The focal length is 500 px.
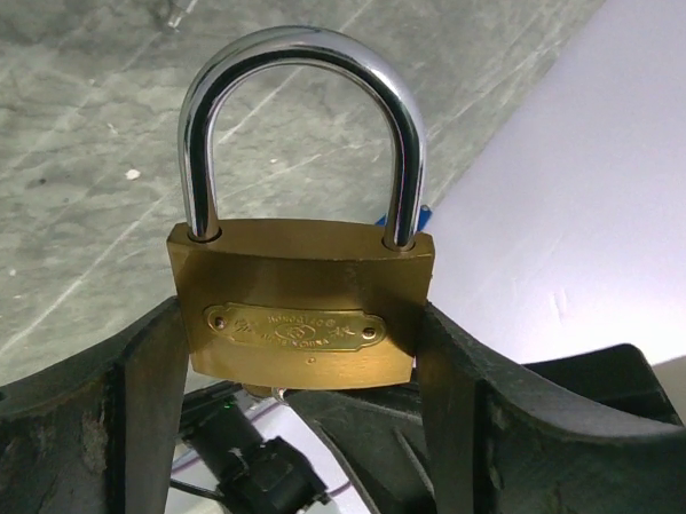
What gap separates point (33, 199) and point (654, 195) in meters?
0.646

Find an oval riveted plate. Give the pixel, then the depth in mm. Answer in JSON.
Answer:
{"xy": [296, 326], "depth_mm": 129}

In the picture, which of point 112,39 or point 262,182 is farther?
point 262,182

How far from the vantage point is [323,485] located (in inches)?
19.04

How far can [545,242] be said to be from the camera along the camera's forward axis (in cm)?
65.2

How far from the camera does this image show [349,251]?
12.3cm

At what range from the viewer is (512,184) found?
0.669 m

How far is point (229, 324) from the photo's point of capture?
0.130m

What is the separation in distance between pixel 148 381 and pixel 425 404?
68 mm

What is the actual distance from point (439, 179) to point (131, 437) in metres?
0.530

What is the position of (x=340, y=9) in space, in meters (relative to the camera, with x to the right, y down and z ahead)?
(-0.001, -0.130, 0.257)

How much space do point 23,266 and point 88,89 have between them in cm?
9.0

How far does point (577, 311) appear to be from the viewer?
636 mm

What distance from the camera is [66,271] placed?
0.242 metres

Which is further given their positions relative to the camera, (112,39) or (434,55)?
(434,55)

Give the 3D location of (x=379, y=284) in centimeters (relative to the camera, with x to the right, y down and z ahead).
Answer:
(0.9, 0.7, 12.5)

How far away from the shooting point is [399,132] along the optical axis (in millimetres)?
106

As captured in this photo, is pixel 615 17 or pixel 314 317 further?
pixel 615 17

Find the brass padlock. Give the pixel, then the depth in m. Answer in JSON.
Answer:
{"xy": [302, 283], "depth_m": 0.123}
